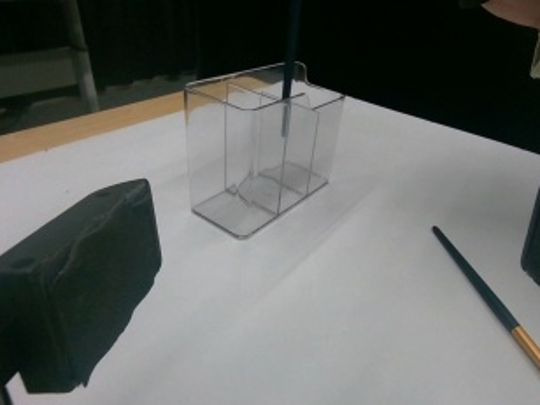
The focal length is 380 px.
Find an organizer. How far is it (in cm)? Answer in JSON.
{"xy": [262, 158], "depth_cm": 26.2}
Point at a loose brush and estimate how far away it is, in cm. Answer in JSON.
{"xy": [495, 304], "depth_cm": 25.7}
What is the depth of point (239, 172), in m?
0.264
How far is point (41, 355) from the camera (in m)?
0.055
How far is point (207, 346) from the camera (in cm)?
21.1
